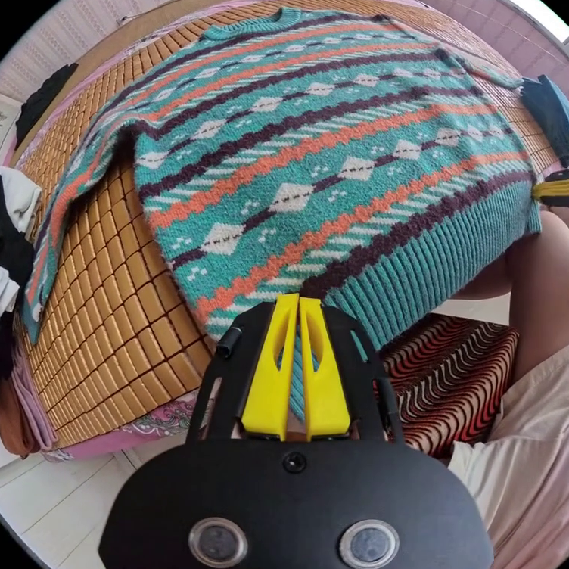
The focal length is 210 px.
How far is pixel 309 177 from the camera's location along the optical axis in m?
0.30

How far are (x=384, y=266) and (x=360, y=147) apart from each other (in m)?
0.21

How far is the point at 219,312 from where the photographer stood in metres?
0.28

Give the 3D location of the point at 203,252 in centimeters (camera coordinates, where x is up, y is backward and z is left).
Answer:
(4.6, -29.1, 11.6)

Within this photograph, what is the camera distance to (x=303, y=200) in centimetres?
29.3

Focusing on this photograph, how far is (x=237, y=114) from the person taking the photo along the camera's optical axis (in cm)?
31.6

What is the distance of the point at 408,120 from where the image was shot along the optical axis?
0.985ft

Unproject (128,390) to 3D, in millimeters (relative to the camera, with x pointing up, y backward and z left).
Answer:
(-187, -305, 293)

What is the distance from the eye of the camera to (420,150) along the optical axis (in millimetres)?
293

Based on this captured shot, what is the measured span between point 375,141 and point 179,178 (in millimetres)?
334

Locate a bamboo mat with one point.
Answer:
(111,304)

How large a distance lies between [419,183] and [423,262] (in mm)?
136

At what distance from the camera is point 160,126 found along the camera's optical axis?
12.44 inches

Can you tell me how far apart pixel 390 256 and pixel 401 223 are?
5.8 cm

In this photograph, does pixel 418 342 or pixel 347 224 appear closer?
pixel 347 224

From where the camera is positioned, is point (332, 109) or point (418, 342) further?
point (418, 342)

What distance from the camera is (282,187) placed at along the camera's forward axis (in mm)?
297

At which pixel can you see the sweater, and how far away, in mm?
[315, 152], 302 mm
